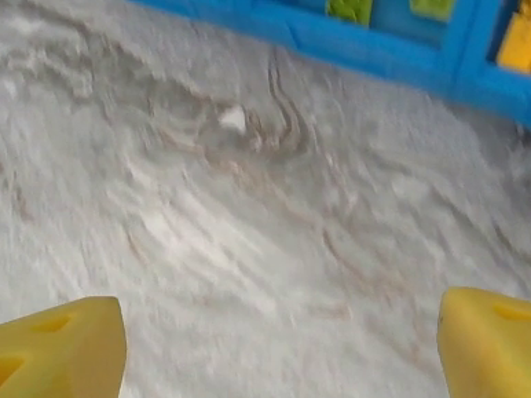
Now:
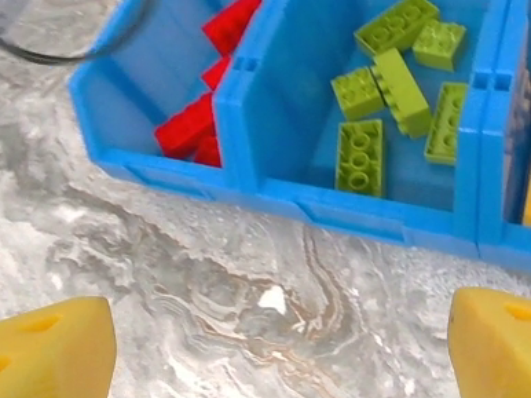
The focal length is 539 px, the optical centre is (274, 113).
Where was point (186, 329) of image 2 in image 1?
[145, 139]
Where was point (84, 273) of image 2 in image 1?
[41, 83]
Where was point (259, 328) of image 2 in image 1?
[217, 142]
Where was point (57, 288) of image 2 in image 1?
[10, 94]
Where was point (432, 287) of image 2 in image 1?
[385, 120]
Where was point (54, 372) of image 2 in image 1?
on the gripper
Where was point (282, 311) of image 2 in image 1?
[241, 129]
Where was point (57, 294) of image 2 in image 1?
[11, 100]
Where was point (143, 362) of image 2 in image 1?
[101, 166]
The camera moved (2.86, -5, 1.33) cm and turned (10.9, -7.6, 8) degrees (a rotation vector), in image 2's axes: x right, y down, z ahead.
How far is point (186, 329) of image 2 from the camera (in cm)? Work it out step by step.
In image 1: (145, 139)
Lens distortion: small
With the camera's turn undone = (145, 139) rotated by (-10.9, 7.6, -8) degrees = (228, 255)
Shift in y = 255 - 329 = -74 px
Pixels from centre = 255 - 113 = 142 px
Depth = (focal length × move down - pixels from centre × move ahead) / shift = (539 × (-5) - 142 × 1.33) / (-74) = (-2695 - 188.86) / (-74) = -2883.86 / (-74) = 39.0 cm
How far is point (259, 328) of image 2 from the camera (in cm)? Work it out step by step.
In image 1: (217, 142)
Lens distortion: small
With the camera's turn undone = (217, 142) rotated by (-10.9, 7.6, -8) degrees = (300, 250)
Shift in y = 250 - 328 = -78 px
Pixels from centre = 250 - 113 = 137 px
Depth = (focal length × move down - pixels from centre × move ahead) / shift = (539 × (-5) - 137 × 1.33) / (-78) = (-2695 - 182.21) / (-78) = -2877.21 / (-78) = 36.9 cm
